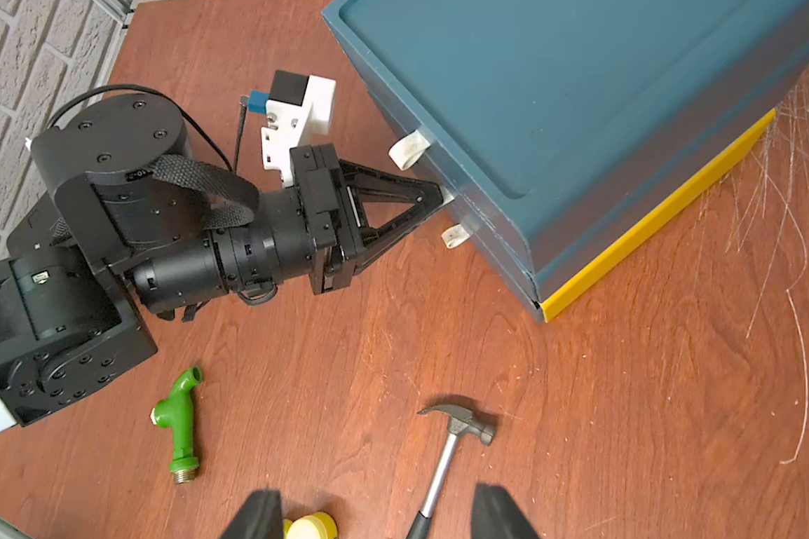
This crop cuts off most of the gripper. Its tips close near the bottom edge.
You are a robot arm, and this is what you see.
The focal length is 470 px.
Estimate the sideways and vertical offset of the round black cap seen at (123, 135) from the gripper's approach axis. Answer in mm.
Go 127mm to the left and 31mm up.
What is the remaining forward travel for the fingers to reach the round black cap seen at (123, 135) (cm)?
16.7cm in the pointing direction.
